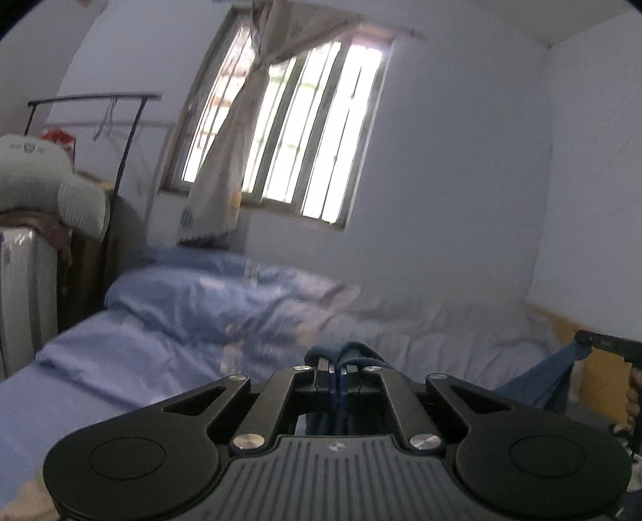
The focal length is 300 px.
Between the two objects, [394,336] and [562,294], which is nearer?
[394,336]

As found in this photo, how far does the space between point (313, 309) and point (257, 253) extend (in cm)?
46.2

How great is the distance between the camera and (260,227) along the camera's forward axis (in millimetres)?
1312

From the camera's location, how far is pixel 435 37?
1.225 m

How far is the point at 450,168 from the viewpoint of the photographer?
53.69 inches

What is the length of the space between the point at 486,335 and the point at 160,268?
4.368 feet

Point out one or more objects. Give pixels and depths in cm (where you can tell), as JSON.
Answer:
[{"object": "barred window", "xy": [305, 132]}, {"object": "bed", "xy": [100, 361], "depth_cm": 58.5}, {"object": "blue garment", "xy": [536, 381]}, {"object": "clothes rack", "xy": [130, 139], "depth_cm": 98.6}]

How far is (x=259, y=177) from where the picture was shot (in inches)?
52.55

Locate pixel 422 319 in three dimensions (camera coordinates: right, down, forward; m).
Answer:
(0.353, 0.157, 1.190)

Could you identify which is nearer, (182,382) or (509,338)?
(182,382)

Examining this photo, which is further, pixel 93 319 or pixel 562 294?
pixel 562 294

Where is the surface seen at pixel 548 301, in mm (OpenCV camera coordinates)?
(1154, 112, 1338)

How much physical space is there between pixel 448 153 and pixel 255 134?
37.22 inches

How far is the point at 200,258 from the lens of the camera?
1.151 m

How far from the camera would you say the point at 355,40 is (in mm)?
1280

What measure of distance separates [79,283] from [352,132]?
147.1 centimetres

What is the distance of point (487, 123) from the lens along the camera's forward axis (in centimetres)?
134.2

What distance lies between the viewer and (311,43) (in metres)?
1.137
